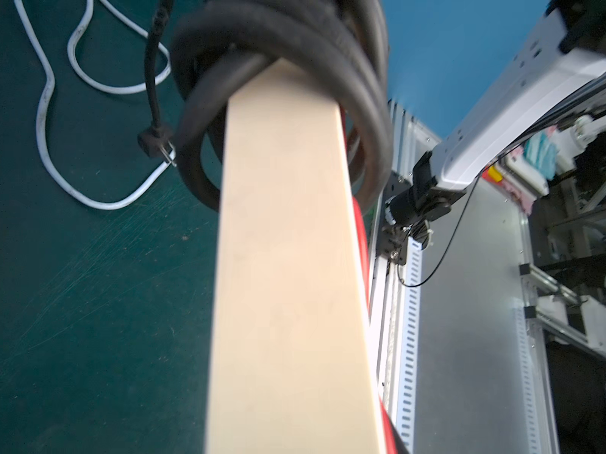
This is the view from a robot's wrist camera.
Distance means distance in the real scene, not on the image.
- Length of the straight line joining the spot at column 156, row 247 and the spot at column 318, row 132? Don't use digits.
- thirty-one centimetres
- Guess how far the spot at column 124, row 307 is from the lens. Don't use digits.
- twenty-eight centimetres
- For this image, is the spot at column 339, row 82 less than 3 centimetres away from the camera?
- no
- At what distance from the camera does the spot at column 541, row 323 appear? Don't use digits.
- sixty-three centimetres
